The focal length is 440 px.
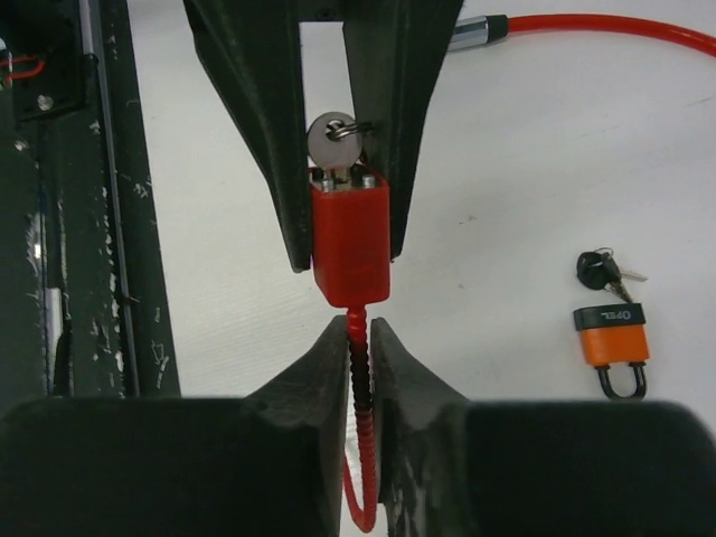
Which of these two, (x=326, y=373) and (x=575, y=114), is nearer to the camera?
(x=326, y=373)

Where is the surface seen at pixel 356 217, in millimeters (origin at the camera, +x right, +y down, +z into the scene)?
(-1, -13, 104)

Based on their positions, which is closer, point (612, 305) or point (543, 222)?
point (612, 305)

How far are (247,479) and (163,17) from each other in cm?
56.4

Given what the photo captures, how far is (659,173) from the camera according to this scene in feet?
1.22

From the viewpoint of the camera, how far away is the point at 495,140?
392 mm

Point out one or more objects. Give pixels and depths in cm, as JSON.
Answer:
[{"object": "orange padlock", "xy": [612, 337], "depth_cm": 31.2}, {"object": "key", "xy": [333, 139], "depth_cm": 11.2}]

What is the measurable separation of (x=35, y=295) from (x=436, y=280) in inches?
13.49

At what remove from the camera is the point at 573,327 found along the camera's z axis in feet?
1.10

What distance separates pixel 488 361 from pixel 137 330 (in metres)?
0.29

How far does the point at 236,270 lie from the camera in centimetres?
37.1

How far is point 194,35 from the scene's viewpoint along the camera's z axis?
12.6cm

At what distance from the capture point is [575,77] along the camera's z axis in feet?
1.34

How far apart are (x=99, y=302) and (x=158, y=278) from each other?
5.2 centimetres

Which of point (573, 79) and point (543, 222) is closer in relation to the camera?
point (543, 222)

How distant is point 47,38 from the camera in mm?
442

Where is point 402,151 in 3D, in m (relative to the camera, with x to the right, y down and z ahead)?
(0.010, -0.030, 0.107)

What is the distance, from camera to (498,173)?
0.38 m
